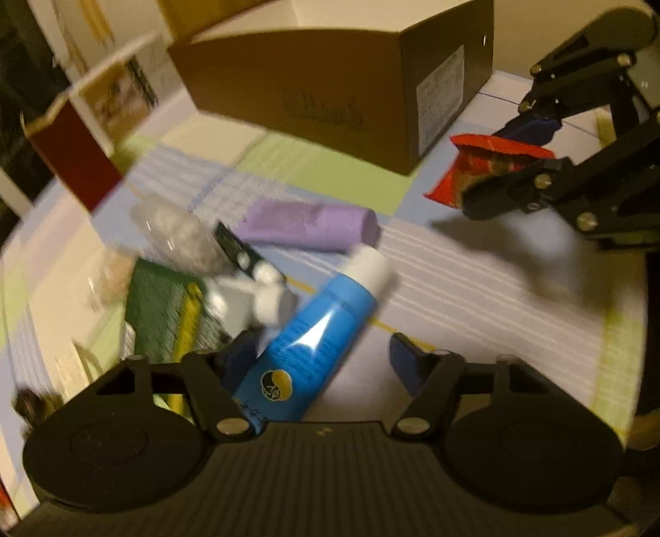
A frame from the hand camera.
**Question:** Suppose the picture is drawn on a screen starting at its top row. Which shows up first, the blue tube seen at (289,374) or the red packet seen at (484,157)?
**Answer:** the red packet

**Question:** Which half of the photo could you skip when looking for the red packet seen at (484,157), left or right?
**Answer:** left

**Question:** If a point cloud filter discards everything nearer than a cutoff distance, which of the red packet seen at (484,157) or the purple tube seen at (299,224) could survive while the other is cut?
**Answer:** the purple tube

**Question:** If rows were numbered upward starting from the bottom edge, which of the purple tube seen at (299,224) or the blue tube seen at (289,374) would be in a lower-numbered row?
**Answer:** the blue tube

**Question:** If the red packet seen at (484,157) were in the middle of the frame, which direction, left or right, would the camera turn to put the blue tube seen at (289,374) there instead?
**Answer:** left

